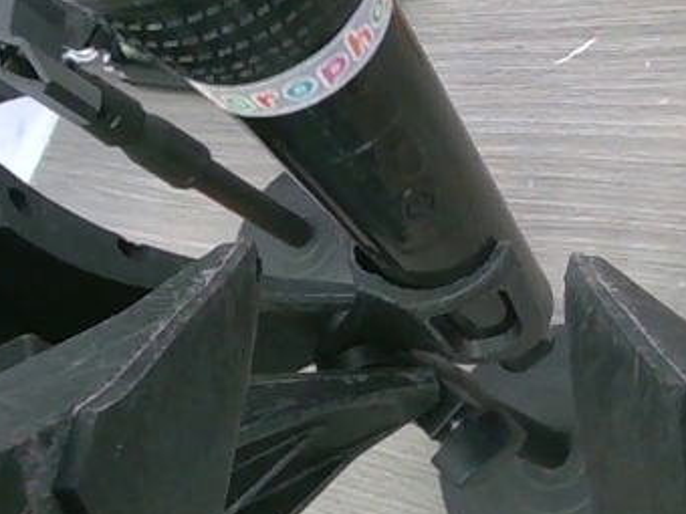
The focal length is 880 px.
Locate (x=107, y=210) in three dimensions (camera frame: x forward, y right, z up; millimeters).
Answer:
(627, -163, 34)

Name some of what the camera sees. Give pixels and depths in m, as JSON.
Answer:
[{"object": "clip", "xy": [481, 293], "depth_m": 0.223}]

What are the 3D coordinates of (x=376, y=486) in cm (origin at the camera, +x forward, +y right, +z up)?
(43.1, 1.7, -10.9)

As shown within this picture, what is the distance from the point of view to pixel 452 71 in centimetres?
49.8

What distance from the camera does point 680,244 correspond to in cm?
38.5

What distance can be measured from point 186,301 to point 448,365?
14.9 centimetres

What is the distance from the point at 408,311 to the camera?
0.230m

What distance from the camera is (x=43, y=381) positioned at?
0.093 meters

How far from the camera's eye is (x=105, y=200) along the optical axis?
63.3 cm

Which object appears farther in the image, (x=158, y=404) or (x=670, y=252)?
(x=670, y=252)

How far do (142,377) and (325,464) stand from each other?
15.0cm

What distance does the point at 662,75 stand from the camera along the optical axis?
1.375 feet

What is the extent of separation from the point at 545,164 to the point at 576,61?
0.062 m

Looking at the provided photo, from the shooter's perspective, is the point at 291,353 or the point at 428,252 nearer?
the point at 428,252

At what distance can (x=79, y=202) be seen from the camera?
648 millimetres

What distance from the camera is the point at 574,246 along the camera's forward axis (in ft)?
1.362

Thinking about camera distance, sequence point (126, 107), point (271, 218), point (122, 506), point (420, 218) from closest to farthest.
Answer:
1. point (122, 506)
2. point (420, 218)
3. point (126, 107)
4. point (271, 218)

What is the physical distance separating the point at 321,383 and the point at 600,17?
0.319 m
